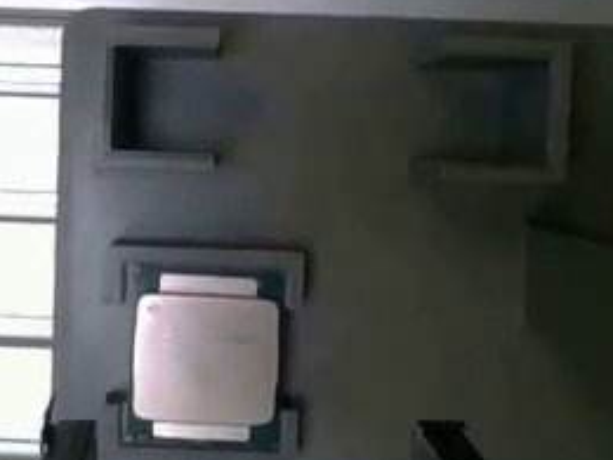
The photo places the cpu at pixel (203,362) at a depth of 11 inches.
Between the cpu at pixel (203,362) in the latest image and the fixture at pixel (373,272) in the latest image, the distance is 2 inches.
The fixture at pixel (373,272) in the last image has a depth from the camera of 12 inches.
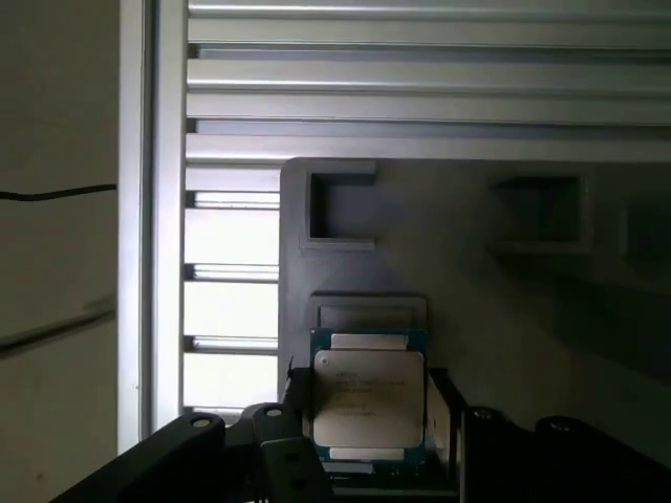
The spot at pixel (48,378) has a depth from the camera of 42 inches.
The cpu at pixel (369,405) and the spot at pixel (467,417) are 2 inches apart.
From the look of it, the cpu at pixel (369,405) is 6 inches from the camera.
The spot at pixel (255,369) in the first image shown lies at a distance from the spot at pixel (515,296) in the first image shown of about 3 inches.
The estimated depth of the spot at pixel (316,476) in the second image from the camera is 3 inches.
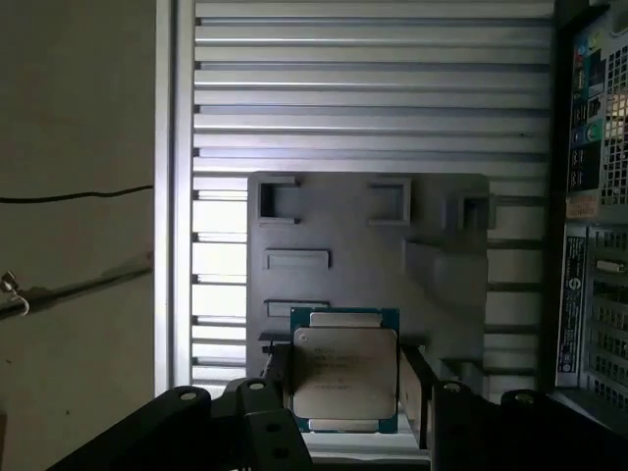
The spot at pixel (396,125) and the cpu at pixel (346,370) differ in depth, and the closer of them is the cpu at pixel (346,370).
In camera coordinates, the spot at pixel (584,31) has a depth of 12 inches.
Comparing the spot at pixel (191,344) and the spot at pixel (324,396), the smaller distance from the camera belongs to the spot at pixel (324,396).
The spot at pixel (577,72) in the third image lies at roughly 12 inches from the camera.
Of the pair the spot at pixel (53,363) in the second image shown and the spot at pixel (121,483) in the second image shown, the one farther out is the spot at pixel (53,363) in the second image shown.
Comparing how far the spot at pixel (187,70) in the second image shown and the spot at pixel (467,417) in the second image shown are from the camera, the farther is the spot at pixel (187,70) in the second image shown.
